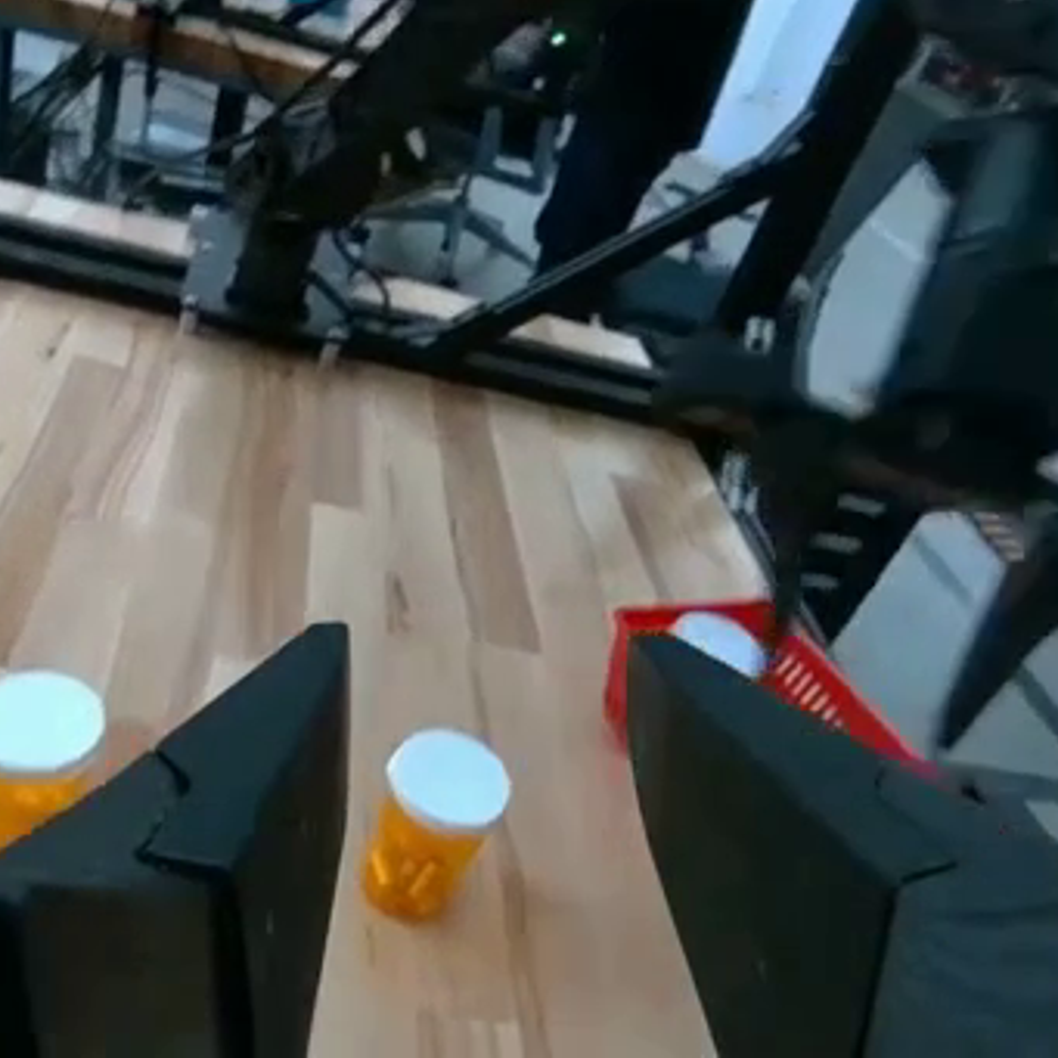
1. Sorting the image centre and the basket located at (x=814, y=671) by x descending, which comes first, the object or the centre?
the object
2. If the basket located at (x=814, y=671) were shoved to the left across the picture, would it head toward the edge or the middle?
the middle
